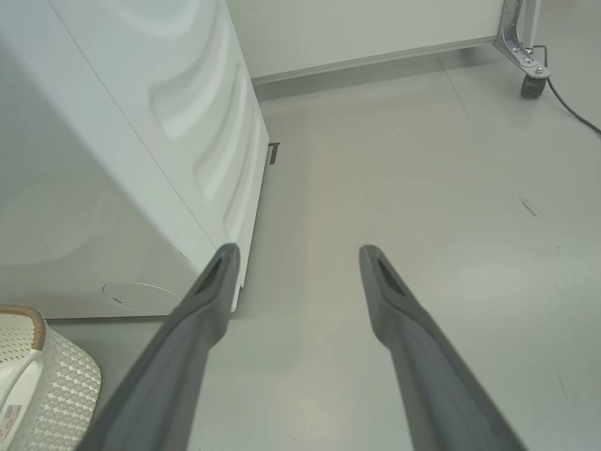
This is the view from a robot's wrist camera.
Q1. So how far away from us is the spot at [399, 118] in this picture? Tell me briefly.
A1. Its depth is about 29.9 inches.

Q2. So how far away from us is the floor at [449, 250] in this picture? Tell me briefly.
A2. Its depth is about 19.2 inches.

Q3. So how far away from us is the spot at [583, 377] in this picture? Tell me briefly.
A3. Its depth is about 13.3 inches.

